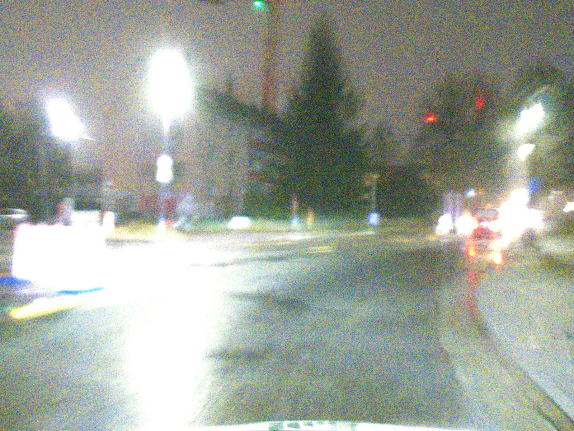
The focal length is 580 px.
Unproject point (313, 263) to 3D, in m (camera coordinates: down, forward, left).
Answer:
(1.26, 15.90, -0.73)

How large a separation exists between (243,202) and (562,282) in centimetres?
4186

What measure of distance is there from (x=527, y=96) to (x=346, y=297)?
32.8 meters

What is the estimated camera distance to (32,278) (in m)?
10.8

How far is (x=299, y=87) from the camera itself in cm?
5189

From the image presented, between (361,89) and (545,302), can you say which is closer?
(545,302)

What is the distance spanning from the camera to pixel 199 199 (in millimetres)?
46780

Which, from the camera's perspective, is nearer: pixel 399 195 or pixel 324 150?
pixel 324 150

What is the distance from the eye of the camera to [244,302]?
9.22 m

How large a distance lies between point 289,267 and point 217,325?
7417 millimetres

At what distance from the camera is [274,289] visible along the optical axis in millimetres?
10602

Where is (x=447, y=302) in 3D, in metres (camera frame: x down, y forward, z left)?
(1.41, 9.91, -2.74)

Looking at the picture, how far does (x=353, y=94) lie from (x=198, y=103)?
15.3 m

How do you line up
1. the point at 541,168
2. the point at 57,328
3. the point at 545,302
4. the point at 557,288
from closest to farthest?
the point at 57,328
the point at 545,302
the point at 557,288
the point at 541,168

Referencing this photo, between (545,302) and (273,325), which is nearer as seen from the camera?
(273,325)

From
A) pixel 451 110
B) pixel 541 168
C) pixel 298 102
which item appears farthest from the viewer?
pixel 451 110

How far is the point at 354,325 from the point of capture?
7.51 m

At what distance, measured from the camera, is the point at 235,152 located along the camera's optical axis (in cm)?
5251

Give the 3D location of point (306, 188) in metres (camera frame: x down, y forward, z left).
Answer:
(-2.26, 51.20, -1.70)

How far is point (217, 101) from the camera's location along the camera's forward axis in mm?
50761

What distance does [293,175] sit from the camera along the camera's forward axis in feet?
175

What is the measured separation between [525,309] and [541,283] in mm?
4089

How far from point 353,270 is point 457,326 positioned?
684 cm
